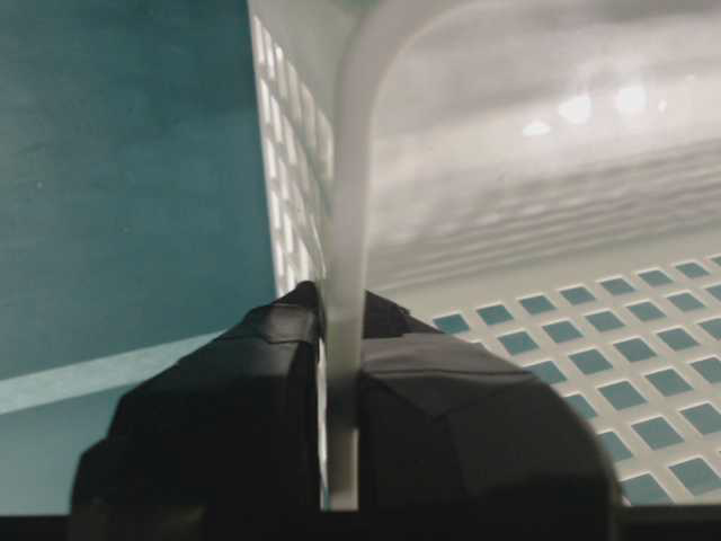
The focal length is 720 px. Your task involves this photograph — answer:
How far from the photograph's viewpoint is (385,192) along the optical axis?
234 millimetres

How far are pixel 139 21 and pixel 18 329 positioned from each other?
9.9cm

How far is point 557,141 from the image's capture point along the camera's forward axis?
24.4 cm

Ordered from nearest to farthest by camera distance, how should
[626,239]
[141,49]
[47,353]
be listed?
[141,49] → [47,353] → [626,239]

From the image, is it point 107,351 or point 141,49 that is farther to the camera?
point 107,351

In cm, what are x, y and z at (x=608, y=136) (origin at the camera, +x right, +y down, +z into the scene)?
(9.1, -4.5, 25.0)

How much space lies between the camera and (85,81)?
0.189m

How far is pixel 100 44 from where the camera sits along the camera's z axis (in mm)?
186

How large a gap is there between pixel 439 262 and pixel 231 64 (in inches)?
3.95

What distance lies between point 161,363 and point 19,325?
1.79 inches

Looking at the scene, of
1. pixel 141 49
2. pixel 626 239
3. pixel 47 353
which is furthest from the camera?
pixel 626 239

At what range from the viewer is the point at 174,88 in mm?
197

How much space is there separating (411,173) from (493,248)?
4.7 centimetres

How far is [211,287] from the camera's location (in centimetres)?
22.9

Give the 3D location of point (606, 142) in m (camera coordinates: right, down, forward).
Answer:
(0.091, -0.043, 0.250)

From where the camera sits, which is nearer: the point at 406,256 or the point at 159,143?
the point at 159,143

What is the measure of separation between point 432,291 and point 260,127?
0.281 ft

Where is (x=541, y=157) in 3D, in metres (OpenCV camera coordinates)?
(0.066, -0.037, 0.245)

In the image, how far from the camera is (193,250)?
221 mm

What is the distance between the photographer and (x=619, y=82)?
24.0 cm

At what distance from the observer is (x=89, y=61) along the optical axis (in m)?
0.187

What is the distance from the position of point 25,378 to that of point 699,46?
24.7 centimetres
